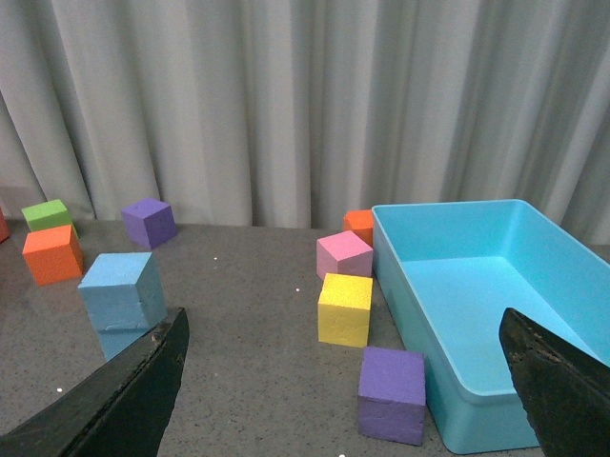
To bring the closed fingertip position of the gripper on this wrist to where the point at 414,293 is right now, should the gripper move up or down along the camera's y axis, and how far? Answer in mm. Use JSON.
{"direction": "down", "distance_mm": 39}

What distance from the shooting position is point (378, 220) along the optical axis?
20.53 inches

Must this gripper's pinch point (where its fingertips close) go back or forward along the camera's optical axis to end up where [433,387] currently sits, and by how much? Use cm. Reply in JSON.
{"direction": "forward", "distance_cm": 25.8}

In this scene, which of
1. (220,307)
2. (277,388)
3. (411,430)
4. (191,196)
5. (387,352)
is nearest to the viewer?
(411,430)

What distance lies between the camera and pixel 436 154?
63.4cm

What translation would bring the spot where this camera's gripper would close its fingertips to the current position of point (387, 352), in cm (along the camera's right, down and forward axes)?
(7.2, 9.4, 26.7)

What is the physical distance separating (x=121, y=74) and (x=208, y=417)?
510 mm

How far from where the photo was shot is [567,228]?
2.308 feet

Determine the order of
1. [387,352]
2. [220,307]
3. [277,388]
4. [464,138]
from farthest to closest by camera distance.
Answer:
1. [464,138]
2. [220,307]
3. [277,388]
4. [387,352]

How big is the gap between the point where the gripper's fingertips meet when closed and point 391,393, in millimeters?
266

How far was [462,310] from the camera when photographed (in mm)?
501

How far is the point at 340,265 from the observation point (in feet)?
1.67

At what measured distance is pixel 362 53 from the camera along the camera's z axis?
1.862 feet

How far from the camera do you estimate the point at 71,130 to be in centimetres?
66.0

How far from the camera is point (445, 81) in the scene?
0.57 m

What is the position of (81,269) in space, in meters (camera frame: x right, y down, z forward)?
(-0.344, 0.057, 0.579)

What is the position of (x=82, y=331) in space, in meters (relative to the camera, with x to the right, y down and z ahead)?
(-0.283, 0.125, 0.478)

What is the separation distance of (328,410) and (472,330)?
0.701 ft

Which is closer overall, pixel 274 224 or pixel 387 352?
pixel 387 352

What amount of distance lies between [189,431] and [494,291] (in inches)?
16.93

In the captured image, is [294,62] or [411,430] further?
[294,62]

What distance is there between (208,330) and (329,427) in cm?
19.4

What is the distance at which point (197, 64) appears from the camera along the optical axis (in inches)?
22.06

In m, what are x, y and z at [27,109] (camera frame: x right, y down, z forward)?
(-0.446, -0.199, 0.603)

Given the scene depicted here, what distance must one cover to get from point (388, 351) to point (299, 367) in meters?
0.11

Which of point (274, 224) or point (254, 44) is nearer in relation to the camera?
point (254, 44)

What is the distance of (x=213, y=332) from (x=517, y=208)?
0.47m
